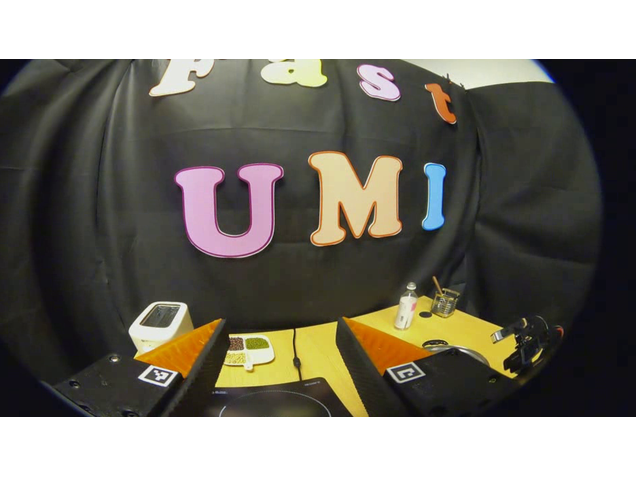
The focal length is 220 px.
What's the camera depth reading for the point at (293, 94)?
526 millimetres.
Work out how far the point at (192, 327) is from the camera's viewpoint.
503 millimetres.
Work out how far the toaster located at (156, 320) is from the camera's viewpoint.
375 millimetres.
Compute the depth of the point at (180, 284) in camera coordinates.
523 millimetres.
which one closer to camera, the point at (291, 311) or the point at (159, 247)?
The point at (159, 247).
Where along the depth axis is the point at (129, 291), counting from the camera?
460 millimetres.
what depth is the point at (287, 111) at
526 millimetres.
